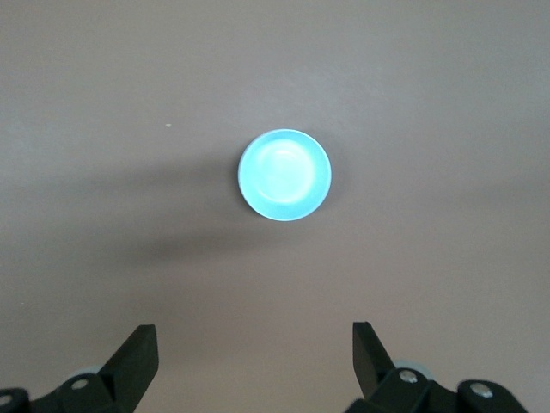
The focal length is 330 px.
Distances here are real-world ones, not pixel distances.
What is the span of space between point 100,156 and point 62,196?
0.080 metres

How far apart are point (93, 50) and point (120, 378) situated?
44.8 centimetres

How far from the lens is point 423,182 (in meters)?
0.489

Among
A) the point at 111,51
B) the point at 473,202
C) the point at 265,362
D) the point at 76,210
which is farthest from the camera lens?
the point at 265,362

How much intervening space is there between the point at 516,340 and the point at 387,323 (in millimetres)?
230

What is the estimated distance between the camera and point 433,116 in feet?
1.543

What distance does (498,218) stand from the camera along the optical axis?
50.7 centimetres

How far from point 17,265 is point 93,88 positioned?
0.279 m

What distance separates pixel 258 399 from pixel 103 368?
503 mm

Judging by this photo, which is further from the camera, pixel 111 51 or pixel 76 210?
pixel 76 210

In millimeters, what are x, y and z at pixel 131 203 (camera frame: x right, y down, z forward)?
(-207, -6, 469)

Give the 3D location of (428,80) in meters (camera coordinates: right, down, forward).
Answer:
(0.211, -0.177, 0.460)

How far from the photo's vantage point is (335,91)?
1.497 feet

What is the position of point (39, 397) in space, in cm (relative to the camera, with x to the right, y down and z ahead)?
(-37.3, 29.7, 51.8)

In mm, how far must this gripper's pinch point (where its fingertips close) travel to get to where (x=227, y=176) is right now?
329

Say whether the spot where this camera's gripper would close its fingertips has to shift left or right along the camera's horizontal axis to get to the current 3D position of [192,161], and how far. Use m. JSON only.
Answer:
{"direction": "left", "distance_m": 0.108}

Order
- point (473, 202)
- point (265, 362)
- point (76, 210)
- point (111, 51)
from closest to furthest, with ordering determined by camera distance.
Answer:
point (111, 51)
point (76, 210)
point (473, 202)
point (265, 362)

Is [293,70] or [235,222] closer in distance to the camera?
[293,70]

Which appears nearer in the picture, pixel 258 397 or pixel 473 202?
pixel 473 202

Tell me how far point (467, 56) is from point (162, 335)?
0.604 m

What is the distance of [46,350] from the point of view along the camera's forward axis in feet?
1.660

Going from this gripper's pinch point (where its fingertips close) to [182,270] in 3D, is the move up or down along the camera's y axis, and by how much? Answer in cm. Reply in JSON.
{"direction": "down", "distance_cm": 3.3}

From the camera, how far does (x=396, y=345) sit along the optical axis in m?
0.540

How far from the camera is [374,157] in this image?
478 mm

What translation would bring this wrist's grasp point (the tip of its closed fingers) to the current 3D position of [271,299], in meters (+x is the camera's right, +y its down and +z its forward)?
(0.002, 0.082, 0.348)

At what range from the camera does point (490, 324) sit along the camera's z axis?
54.4 centimetres

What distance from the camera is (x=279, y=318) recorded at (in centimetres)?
51.9
